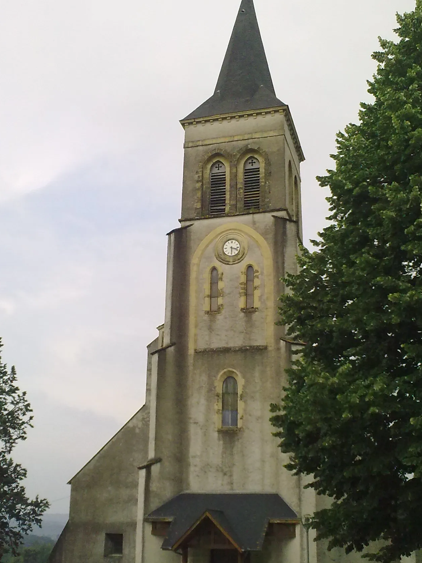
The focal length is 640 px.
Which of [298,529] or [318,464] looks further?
[298,529]

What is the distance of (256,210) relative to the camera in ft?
85.2

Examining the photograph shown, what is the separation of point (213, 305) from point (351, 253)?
12189 mm

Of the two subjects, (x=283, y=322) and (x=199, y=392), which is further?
(x=199, y=392)

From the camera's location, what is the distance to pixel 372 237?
12.3 metres

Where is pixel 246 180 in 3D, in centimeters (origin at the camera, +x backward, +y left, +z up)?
(-2688, -150, 424)

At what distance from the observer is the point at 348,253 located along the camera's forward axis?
13240 mm

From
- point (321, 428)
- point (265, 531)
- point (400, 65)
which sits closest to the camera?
point (321, 428)

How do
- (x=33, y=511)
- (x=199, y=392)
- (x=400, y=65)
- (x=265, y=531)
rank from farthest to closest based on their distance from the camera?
(x=33, y=511) → (x=199, y=392) → (x=265, y=531) → (x=400, y=65)

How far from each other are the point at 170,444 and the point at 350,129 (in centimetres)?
1356

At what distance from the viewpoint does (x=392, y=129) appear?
12557mm

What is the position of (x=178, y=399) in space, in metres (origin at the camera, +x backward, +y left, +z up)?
(-23.65, 1.20, -4.40)

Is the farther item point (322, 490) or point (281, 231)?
point (281, 231)

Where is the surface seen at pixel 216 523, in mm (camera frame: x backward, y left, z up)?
(-19340, -164, -7415)

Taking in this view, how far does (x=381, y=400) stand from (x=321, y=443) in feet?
4.93

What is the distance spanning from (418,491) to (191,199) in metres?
18.2

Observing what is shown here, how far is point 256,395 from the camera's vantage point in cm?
2299

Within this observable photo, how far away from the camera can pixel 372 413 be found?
1067 centimetres

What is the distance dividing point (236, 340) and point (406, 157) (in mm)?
12976

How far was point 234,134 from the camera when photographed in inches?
1090

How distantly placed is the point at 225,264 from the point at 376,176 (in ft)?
41.9

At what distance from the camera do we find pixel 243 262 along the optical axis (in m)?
25.2

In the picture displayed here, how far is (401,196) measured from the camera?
11494 millimetres
